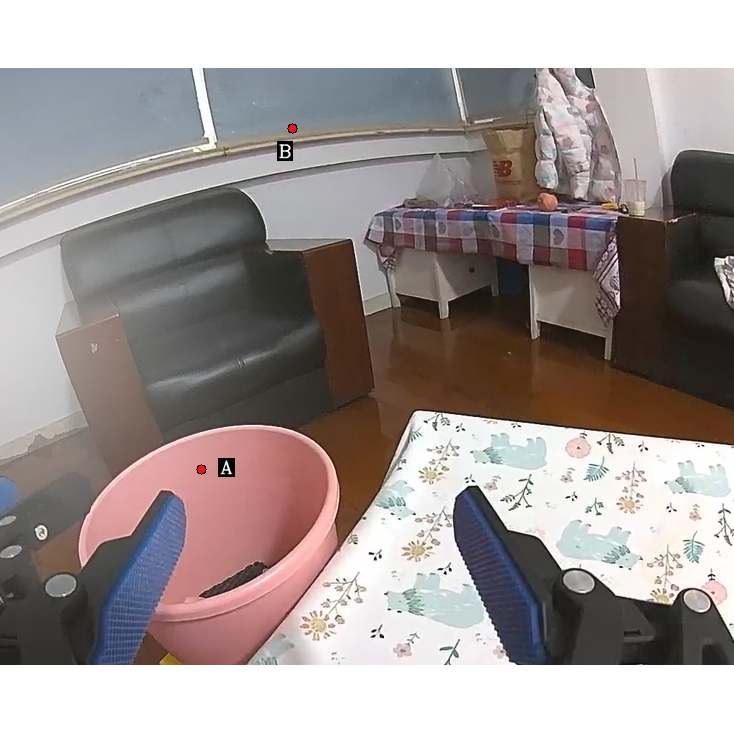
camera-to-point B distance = 1.82 metres.
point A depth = 0.42 metres.
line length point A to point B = 1.86 metres.
